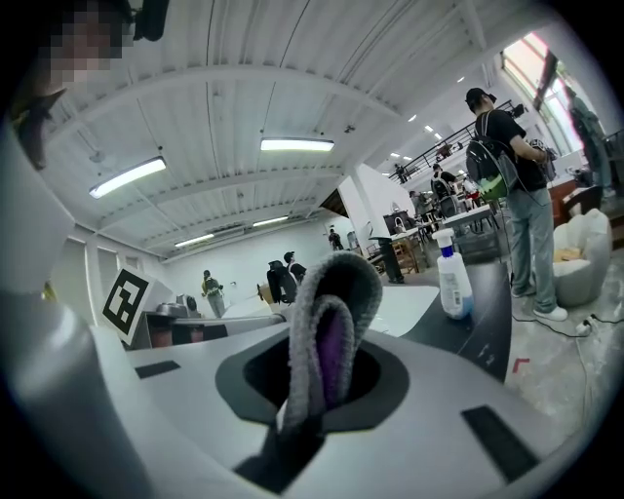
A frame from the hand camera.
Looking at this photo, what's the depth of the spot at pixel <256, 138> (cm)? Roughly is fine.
184 centimetres.
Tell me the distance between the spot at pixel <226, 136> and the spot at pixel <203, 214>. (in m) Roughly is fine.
2.46 metres.
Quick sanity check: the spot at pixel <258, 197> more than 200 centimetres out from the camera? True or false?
True.
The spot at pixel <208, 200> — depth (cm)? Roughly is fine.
279 centimetres.
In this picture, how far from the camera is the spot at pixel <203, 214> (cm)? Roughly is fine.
323 centimetres.
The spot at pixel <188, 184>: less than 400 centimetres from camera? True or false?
True.
